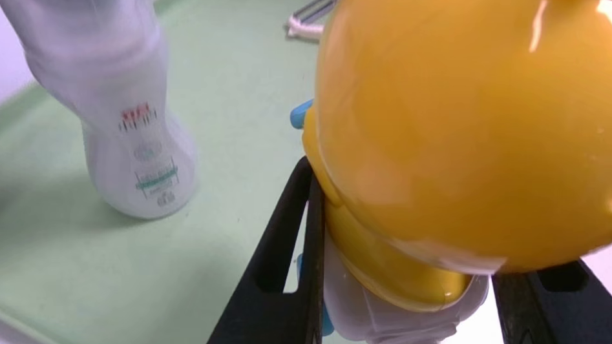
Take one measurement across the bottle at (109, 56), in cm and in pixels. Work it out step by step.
True size ~ 4.2 cm
Edges: (47, 90), (160, 29)
Size in the image = sqrt((160 - 47)**2 + (90 - 29)**2) = 128 px
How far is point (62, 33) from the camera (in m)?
0.119
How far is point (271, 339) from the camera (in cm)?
8.8
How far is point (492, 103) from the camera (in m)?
0.066
